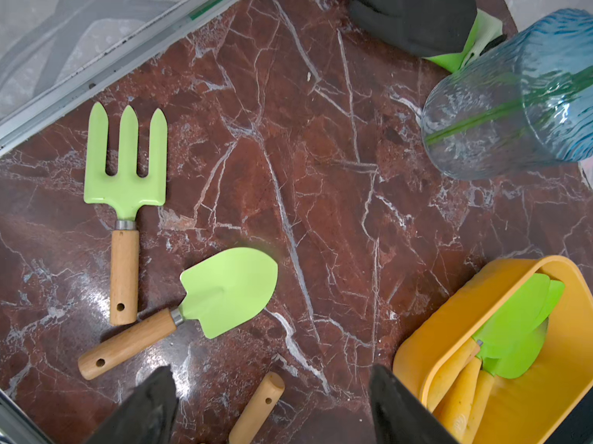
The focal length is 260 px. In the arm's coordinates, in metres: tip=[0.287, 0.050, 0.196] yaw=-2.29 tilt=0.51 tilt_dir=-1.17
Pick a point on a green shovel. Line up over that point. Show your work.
Green shovel: pixel (229, 283)
Going straight down, the gripper lands at: (230, 280)
Offset right in the image ≈ -0.001 m
Offset up in the image ≈ -0.003 m
Image right, in the arm's axes = (cos(yaw), sin(yaw)) = (cos(-2.29), sin(-2.29)) = (-0.659, -0.752)
Image up, in the arm's axes = (-sin(yaw), cos(yaw)) = (0.752, -0.659)
Move = offset right · image right + offset up · image up = -0.001 · (-0.659, -0.752) + (-0.003) · (0.752, -0.659) = (-0.002, 0.003) m
Goal = tip + move = (0.287, 0.050) + (-0.002, 0.003) = (0.285, 0.053) m
Length of the move = √((-0.002)² + 0.003²) = 0.004 m
Already lined up (within 0.02 m)? 0.004 < 0.02, so yes
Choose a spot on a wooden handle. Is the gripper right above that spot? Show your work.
Wooden handle: pixel (157, 327)
Going straight down, the gripper lands at: (230, 280)
Offset right in the image ≈ -0.070 m
Offset up in the image ≈ -0.034 m
Image right, in the arm's axes = (cos(yaw), sin(yaw)) = (cos(-2.29), sin(-2.29)) = (-0.659, -0.752)
Image up, in the arm's axes = (-sin(yaw), cos(yaw)) = (0.752, -0.659)
Move = offset right · image right + offset up · image up = -0.070 · (-0.659, -0.752) + (-0.034) · (0.752, -0.659) = (0.021, 0.075) m
Goal = tip + move = (0.287, 0.050) + (0.021, 0.075) = (0.308, 0.125) m
Length of the move = √(0.021² + 0.075²) = 0.078 m
Lined up (within 0.02 m)? 0.078 ≥ 0.02, so no
